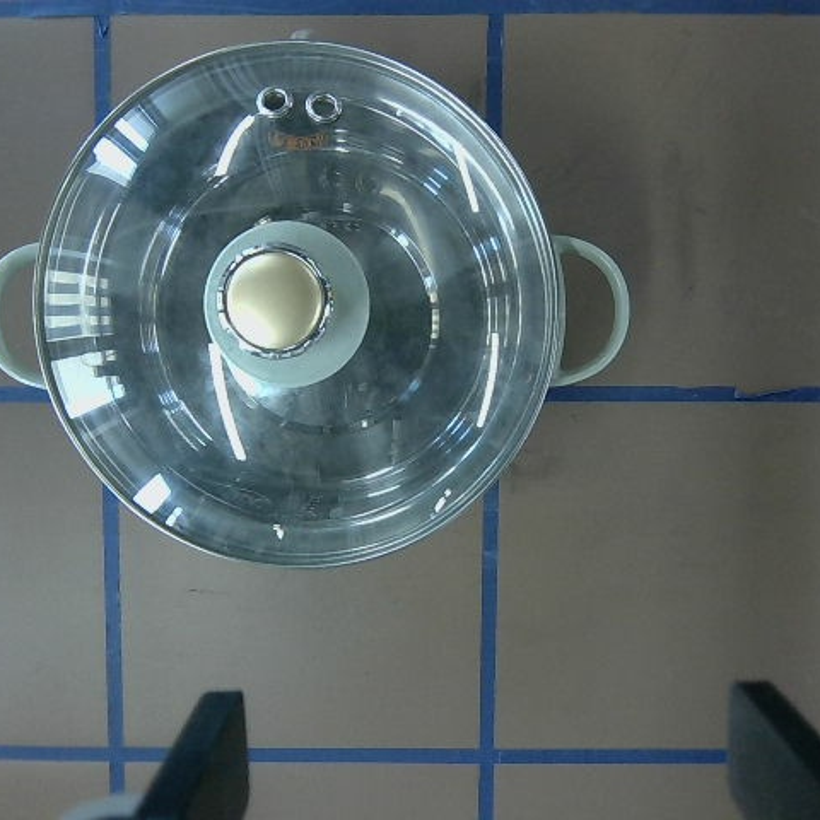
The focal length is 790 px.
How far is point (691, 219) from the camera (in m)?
0.49
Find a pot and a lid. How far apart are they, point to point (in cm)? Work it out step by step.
Pot: pixel (620, 308), depth ~ 36.6 cm
Lid: pixel (404, 429), depth ~ 43.2 cm
Offset across the image ~ 11.8 cm
Depth offset = 43.2 - 36.6 = 6.6 cm
Straight-line distance = sqrt(offset across the image**2 + depth offset**2) = sqrt(11.8**2 + 6.6**2) = 13.5 cm
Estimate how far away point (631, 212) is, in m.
0.49
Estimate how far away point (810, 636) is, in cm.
51.2
